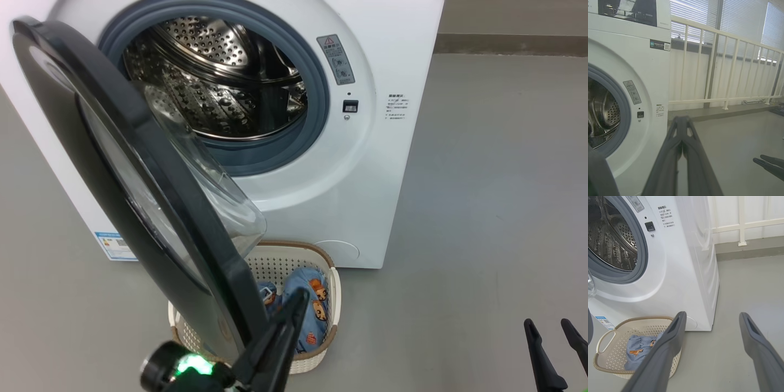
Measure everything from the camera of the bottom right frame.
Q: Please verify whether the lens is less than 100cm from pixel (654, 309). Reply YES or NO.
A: YES
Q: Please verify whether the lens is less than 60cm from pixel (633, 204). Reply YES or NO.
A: YES
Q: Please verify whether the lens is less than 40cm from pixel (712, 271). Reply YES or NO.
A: NO
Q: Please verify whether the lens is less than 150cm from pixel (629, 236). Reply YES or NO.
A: YES
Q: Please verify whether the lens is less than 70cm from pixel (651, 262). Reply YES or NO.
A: YES
